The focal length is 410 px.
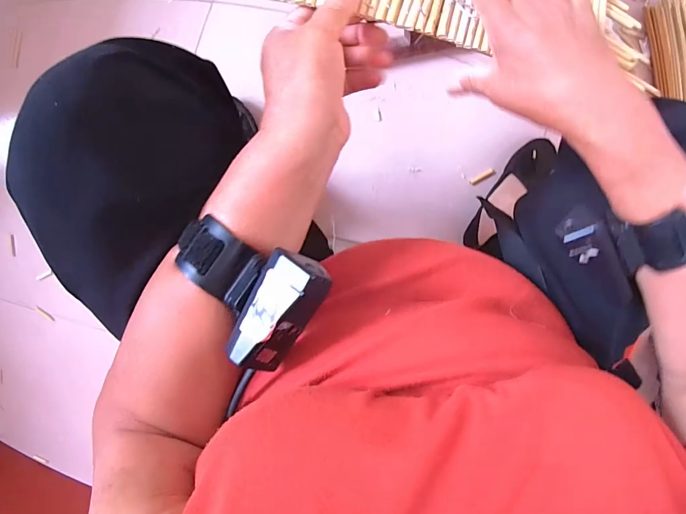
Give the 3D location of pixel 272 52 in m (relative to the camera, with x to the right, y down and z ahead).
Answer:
(-0.048, -0.128, 0.234)

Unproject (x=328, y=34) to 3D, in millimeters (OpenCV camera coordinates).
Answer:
(-14, -137, 227)

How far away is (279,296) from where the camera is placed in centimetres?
21.4

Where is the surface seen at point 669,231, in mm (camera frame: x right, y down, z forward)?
(185, -19, 182)

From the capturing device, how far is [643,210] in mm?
191

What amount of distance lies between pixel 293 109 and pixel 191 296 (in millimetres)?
120

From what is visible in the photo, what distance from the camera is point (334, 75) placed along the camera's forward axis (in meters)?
0.229

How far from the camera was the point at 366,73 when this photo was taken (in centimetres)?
28.4

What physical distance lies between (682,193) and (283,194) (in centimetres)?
23.3

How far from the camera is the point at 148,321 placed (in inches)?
8.85

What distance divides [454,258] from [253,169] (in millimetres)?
175

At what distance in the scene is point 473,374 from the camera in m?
0.212

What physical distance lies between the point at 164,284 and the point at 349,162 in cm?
45.2

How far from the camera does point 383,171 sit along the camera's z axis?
0.640 m

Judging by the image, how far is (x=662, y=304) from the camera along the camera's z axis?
0.697ft

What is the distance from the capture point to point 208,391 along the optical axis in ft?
0.740

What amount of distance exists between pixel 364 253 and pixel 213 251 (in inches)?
5.14
